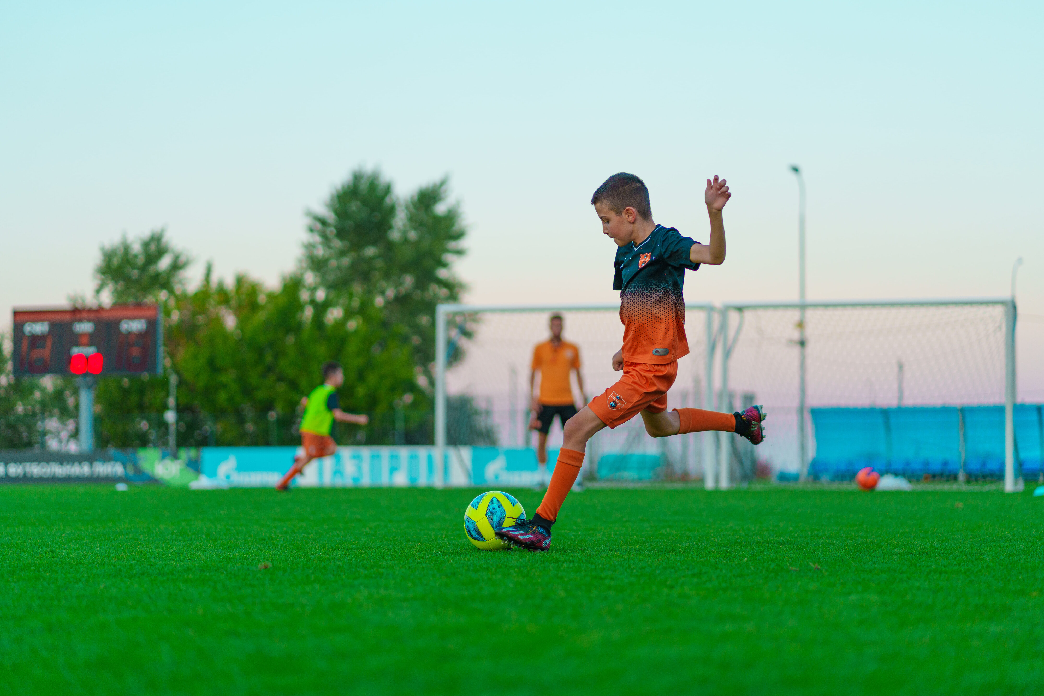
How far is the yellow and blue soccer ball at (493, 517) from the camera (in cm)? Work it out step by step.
Endpoints: (463, 520), (525, 520)
Real size ≈ 30.0 cm
Size in pixels = 525 − 463 = 62 px
Focal length ≈ 1040 px
Distance = focal length × real size / size in pixels = 1040 × 30.0 / 62 = 503.2 cm
